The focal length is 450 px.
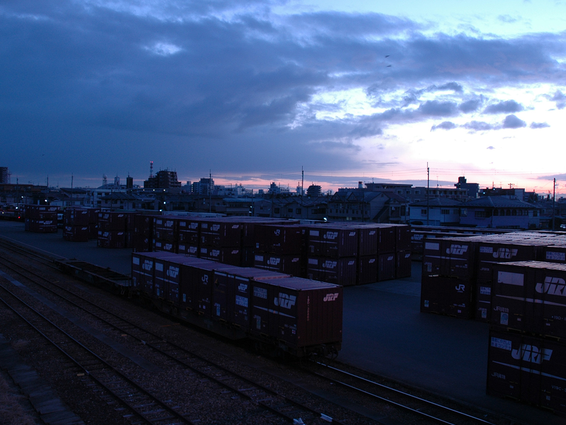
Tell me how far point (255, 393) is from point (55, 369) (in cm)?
675

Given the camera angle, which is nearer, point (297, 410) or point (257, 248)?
point (297, 410)

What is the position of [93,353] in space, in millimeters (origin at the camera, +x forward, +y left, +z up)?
(16242, 6749, -4981)

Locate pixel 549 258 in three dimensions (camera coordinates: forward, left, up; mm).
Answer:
(20264, -11692, -1995)

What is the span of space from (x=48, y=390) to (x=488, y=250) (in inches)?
767

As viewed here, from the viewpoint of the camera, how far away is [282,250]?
98.2 feet

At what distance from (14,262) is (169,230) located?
572 inches

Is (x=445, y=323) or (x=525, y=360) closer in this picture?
(x=525, y=360)

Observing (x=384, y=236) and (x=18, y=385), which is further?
(x=384, y=236)

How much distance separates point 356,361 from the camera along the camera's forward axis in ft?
53.1

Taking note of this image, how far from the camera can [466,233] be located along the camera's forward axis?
141 ft

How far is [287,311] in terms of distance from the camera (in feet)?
49.6

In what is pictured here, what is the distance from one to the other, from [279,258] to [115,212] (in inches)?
1234

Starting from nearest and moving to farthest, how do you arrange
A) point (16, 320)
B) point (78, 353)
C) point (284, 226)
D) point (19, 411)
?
1. point (19, 411)
2. point (78, 353)
3. point (16, 320)
4. point (284, 226)

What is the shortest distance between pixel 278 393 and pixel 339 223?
28354mm

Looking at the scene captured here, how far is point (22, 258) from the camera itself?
42857 millimetres

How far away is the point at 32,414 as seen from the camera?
11.6 meters

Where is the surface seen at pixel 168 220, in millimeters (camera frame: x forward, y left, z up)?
(38510, 9735, -654)

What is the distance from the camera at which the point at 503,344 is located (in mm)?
13173

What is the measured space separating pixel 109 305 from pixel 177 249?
1283 centimetres

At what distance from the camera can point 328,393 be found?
523 inches

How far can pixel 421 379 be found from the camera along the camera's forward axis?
14.5 meters

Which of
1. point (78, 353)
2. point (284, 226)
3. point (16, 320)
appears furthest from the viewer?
point (284, 226)
